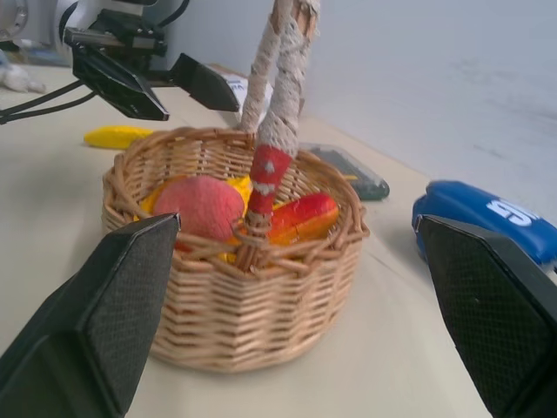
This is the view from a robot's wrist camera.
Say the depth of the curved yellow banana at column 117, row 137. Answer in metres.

0.436 m

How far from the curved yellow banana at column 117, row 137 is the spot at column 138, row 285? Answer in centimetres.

41.6 cm

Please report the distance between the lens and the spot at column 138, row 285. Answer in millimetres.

72 mm

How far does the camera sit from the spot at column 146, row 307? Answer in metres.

0.076 m

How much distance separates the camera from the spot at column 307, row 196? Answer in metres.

0.286 m

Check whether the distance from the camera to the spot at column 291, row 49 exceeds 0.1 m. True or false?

true

